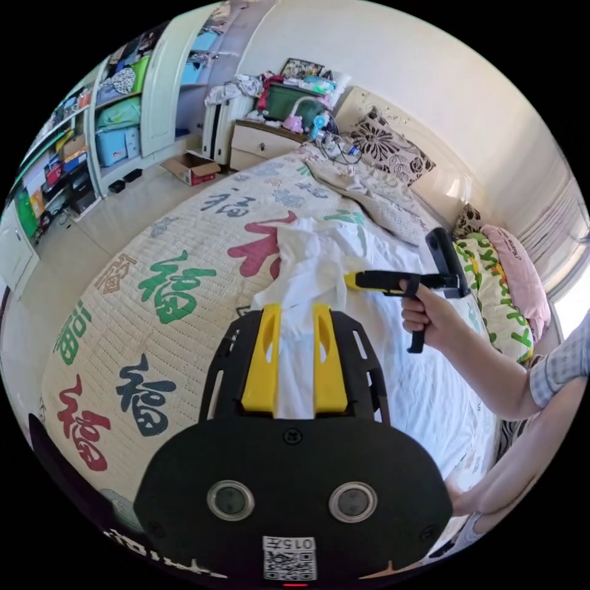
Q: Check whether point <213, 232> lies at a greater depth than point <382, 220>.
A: nope
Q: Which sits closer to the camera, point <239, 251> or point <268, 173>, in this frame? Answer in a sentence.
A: Point <239, 251> is closest.
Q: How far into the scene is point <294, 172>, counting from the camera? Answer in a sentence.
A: The camera is 585 mm from point <294, 172>.
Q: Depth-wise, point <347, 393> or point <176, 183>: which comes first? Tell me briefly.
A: Looks like point <347, 393>.
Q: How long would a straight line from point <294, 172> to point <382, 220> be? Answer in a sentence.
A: That's roughly 395 mm.
